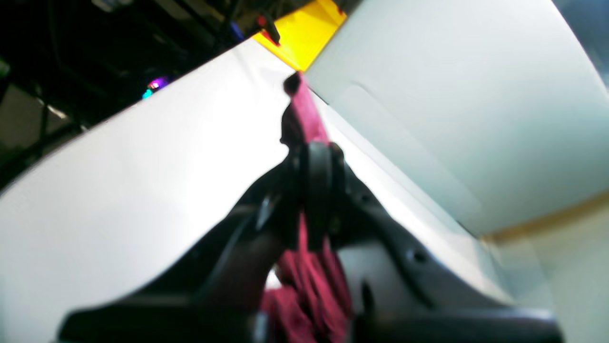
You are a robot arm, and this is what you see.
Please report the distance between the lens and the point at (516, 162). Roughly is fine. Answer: Its depth is about 26 inches.
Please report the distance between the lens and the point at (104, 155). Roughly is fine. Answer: Its depth is about 13 inches.
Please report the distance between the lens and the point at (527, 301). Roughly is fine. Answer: Its depth is about 28 inches.
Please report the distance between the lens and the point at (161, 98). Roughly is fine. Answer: Its depth is about 16 inches.
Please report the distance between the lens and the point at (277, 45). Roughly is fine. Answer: Its depth is about 29 inches.
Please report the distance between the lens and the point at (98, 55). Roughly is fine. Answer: Its depth is about 28 inches.
